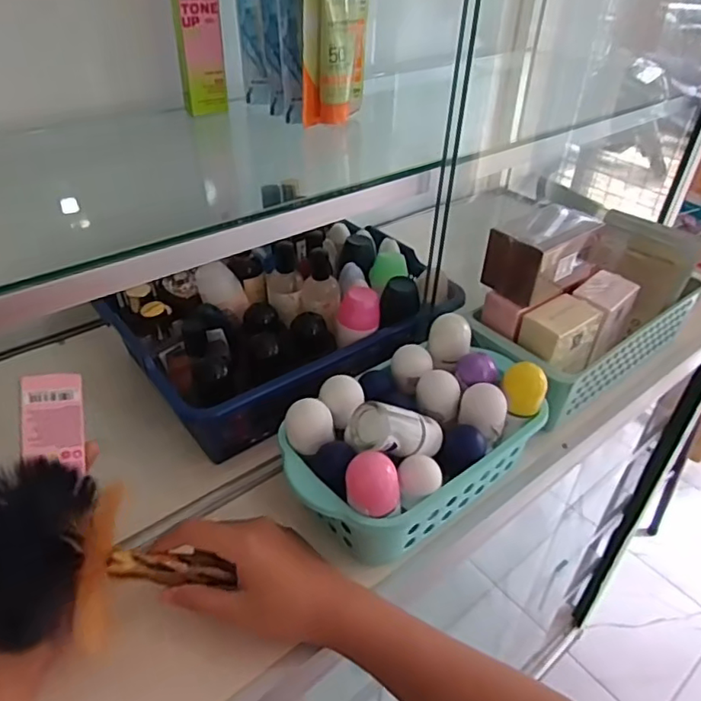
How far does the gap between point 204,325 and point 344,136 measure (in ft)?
0.794

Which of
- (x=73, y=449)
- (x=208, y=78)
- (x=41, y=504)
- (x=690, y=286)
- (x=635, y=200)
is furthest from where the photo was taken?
(x=635, y=200)

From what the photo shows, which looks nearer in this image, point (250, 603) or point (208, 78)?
point (250, 603)

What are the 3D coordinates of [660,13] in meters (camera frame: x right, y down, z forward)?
(0.746, -0.811, 1.337)

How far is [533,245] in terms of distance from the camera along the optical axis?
1.729 feet

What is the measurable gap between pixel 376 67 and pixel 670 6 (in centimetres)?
76.1

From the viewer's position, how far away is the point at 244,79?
60.7 centimetres

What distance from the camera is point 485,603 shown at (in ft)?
5.049

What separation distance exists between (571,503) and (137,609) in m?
1.600

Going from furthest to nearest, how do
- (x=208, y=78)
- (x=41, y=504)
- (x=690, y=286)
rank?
(x=690, y=286) → (x=208, y=78) → (x=41, y=504)

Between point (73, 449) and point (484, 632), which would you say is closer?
point (73, 449)

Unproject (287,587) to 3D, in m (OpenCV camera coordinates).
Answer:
(-0.044, 0.166, 0.399)

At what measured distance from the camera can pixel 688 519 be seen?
1.637 metres

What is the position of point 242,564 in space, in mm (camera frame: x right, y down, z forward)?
(-75, 149, 395)

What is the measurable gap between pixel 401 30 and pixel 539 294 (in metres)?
0.764

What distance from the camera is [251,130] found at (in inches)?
25.07

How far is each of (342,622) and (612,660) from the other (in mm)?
1258

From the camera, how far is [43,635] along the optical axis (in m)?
0.366

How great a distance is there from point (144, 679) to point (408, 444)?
0.794ft

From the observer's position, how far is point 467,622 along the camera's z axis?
5.162ft

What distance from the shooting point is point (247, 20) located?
57.3cm

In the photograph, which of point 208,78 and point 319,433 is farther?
point 208,78

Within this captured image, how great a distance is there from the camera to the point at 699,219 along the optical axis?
1.349m
